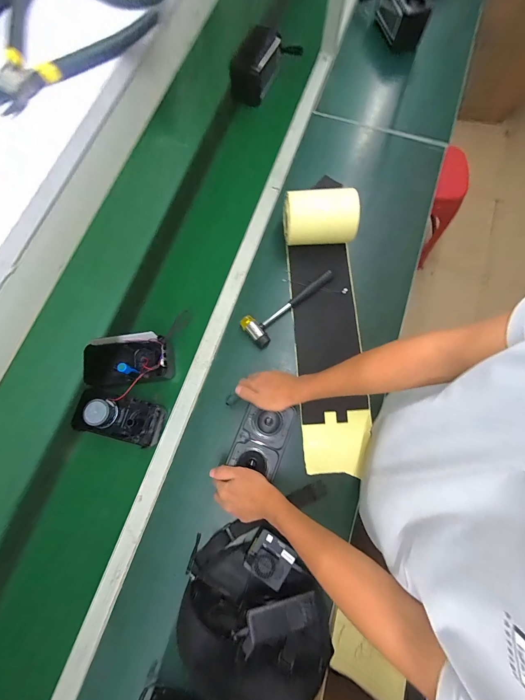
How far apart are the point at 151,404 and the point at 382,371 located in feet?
1.60

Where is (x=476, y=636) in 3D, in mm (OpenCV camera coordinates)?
(158, 212, 218)

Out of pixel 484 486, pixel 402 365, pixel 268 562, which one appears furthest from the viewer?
pixel 268 562

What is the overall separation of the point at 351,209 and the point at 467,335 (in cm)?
44.9

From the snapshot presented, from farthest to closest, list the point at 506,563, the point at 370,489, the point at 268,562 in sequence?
the point at 268,562, the point at 370,489, the point at 506,563

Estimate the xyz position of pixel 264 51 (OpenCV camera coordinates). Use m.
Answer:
(0.006, -0.791, 0.783)

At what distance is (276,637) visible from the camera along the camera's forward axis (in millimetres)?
499

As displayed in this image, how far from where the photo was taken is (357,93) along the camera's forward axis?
97.4cm

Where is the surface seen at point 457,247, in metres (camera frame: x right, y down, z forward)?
(1.109, -0.581, 1.687)

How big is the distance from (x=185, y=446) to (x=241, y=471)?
168 millimetres

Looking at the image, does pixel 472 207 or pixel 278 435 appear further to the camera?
pixel 472 207

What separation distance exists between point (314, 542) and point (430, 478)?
0.20 metres

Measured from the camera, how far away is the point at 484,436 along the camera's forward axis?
25.3 cm

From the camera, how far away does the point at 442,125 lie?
1.02m

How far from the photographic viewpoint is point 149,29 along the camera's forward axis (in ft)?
0.78

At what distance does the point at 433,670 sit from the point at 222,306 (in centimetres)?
64.5

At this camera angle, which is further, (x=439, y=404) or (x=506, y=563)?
(x=439, y=404)

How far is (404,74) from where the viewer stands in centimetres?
93.7

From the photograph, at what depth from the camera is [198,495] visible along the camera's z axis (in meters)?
0.61

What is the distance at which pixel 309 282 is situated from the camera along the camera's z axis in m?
0.73

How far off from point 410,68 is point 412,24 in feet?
0.35

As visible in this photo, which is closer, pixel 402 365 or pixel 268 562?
pixel 402 365

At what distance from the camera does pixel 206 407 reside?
0.67m
